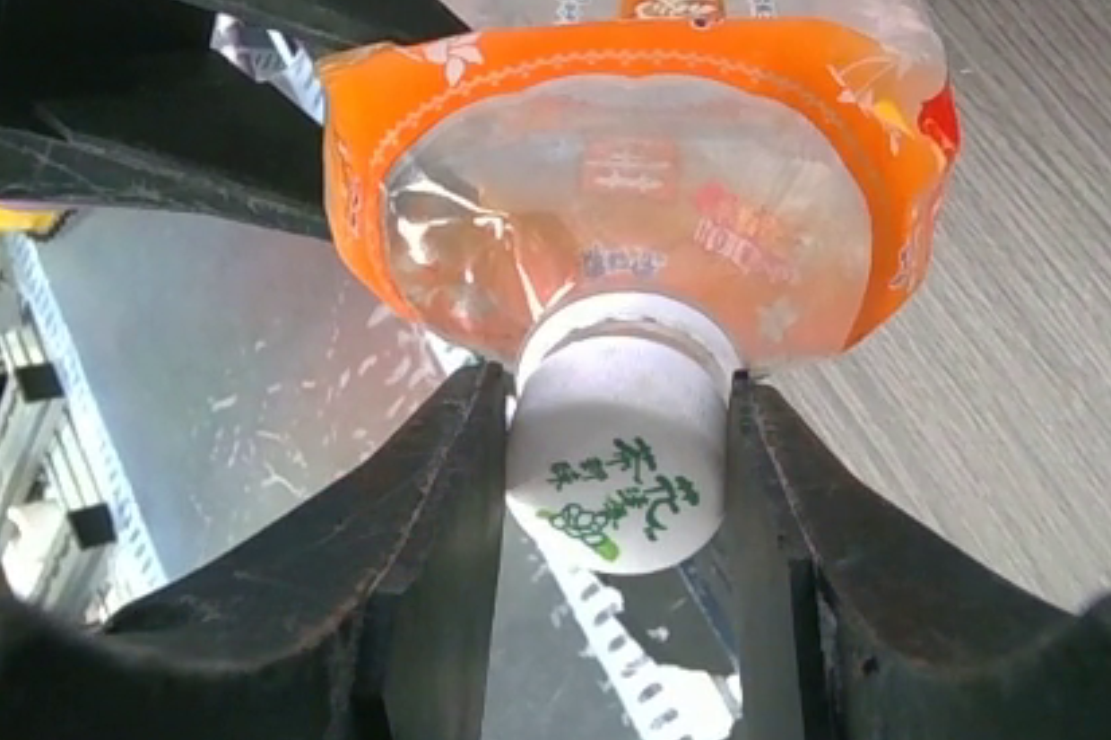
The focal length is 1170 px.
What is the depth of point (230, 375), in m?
0.645
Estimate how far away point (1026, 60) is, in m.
0.320
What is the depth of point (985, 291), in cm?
33.4
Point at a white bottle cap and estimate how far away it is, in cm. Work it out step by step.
Location: (628, 359)
Edge pixels: (607, 572), (630, 293)
Apparent size = √((630 − 607)² + (572 − 293)²) = 280 px
Actual size ≈ 3.6 cm
Distance from the camera = focal length × actual size ÷ apparent size = 1170 × 3.6 ÷ 280 = 15.0 cm
